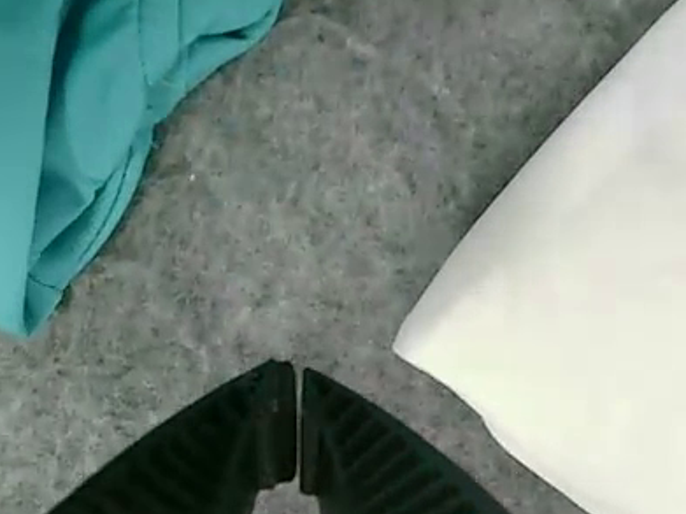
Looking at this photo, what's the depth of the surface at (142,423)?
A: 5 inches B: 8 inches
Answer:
B
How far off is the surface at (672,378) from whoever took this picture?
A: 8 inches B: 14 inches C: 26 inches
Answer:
A
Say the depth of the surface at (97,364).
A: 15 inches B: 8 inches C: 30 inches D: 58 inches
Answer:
B
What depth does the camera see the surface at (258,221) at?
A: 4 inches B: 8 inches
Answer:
B
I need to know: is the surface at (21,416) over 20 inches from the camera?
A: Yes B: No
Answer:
B
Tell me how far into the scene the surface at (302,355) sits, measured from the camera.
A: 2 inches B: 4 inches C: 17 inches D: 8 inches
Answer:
D
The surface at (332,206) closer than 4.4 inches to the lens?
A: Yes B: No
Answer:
B
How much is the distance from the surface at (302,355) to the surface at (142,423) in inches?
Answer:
2 inches
